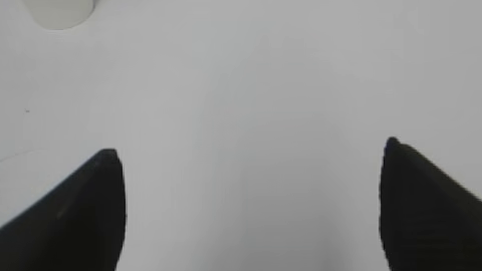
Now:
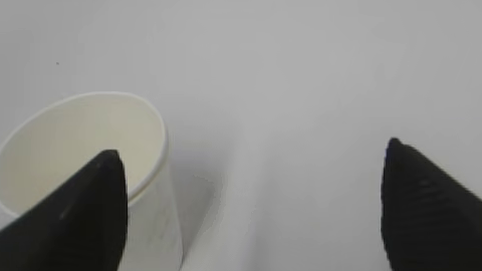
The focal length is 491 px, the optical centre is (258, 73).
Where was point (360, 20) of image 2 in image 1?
out of view
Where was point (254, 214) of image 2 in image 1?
out of view
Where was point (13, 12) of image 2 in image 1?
out of view
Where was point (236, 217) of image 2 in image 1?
out of view
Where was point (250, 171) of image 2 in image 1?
out of view
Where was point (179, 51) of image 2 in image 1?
out of view
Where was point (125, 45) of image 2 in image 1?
out of view
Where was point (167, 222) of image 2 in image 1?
out of view
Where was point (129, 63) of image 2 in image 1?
out of view
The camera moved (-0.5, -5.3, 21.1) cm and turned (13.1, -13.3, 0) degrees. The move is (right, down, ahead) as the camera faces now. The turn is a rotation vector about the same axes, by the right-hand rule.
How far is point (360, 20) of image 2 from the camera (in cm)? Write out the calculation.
Same point in image 1: out of view, so can't triangulate
Depth ≈ 42.2 cm
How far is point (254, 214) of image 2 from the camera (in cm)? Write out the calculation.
Same point in image 1: out of view, so can't triangulate
Depth ≈ 28.2 cm
